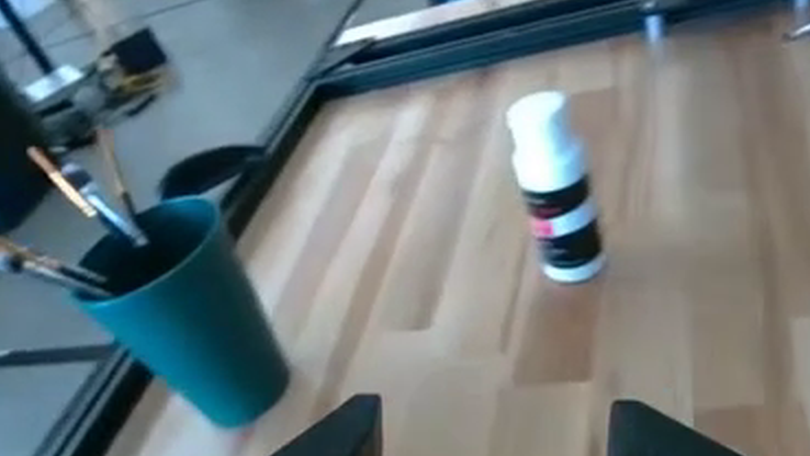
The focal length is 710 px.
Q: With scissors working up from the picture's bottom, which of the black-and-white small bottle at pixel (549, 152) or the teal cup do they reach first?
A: The teal cup.
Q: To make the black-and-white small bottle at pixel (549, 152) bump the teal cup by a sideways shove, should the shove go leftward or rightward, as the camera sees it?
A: Leftward.
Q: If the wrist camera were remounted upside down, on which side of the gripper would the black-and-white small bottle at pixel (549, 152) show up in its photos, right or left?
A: Left.
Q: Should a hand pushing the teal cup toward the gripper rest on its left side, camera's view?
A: Yes.
